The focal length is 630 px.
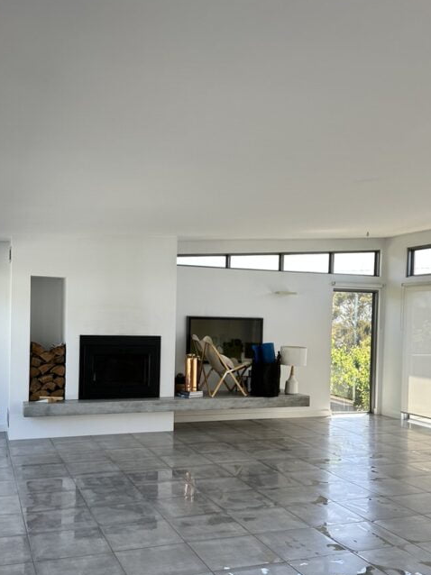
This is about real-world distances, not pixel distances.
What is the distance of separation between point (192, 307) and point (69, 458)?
134 inches

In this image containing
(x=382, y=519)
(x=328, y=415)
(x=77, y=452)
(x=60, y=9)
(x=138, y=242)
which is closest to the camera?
(x=60, y=9)

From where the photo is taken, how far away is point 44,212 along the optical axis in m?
5.81

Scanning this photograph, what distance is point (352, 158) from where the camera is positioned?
4215 millimetres

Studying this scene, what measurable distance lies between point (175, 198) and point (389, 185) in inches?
69.7

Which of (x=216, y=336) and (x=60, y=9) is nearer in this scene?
(x=60, y=9)

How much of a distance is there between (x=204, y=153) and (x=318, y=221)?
3761 millimetres

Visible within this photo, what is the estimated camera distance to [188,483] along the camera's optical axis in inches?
225

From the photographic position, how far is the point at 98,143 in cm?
362

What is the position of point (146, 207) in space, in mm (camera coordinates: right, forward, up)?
(-628, 5810, 719)

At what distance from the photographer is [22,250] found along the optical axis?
7.59 meters

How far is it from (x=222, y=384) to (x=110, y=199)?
461 cm

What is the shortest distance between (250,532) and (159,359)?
3.96 metres

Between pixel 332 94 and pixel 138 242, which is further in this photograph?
pixel 138 242

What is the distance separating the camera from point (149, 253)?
8176 millimetres

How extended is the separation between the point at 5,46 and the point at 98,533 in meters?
3.27

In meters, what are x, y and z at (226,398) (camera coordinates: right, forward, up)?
(0.15, 8.40, -1.50)

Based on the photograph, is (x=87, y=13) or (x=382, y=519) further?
(x=382, y=519)

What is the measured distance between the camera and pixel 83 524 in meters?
4.49

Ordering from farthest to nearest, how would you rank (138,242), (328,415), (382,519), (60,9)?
(328,415) > (138,242) > (382,519) > (60,9)

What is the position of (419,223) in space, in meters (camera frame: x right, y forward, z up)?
(2.73, 8.53, 0.84)

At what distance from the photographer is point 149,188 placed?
495 cm

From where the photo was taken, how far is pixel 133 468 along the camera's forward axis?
6.22 m
